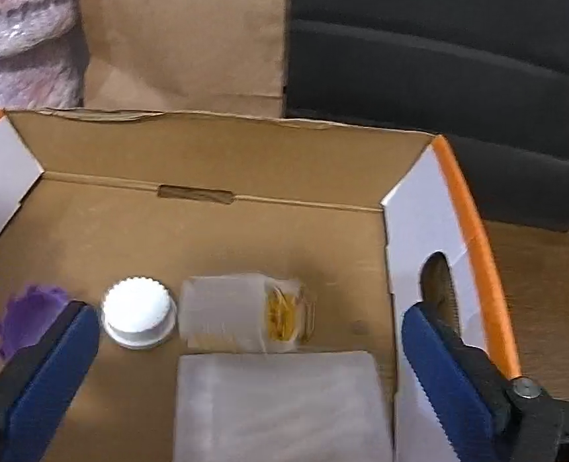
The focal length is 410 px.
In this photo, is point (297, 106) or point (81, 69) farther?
point (81, 69)

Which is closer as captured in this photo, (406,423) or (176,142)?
(406,423)

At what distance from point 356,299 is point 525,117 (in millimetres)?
167

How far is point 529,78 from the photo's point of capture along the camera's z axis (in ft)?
0.709

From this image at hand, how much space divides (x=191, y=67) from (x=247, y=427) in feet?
0.859

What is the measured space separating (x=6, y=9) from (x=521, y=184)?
1.429 feet

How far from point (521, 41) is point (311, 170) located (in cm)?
16.5

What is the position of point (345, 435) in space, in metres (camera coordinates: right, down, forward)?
(0.025, 0.081, 0.145)

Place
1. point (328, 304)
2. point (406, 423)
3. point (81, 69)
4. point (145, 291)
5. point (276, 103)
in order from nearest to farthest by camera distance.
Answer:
point (406, 423) < point (145, 291) < point (328, 304) < point (276, 103) < point (81, 69)

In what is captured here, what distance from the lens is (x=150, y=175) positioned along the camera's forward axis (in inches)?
11.28

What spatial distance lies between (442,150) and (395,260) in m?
0.072

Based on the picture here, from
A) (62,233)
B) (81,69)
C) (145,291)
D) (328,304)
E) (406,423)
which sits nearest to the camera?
(406,423)

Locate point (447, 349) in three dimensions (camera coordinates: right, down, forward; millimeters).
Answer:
(40, 29, 91)

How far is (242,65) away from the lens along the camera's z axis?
0.948 feet

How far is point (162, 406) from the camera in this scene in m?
0.181

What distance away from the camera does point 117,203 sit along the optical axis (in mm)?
281

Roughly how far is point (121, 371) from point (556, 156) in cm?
31.5

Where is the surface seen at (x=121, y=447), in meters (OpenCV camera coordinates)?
(-0.074, 0.106, 0.163)

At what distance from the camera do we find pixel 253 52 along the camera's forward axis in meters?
0.282

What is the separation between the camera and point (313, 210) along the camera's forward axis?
285 millimetres

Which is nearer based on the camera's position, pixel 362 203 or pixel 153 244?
pixel 153 244

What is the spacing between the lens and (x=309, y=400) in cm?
15.3

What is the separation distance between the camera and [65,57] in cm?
33.0
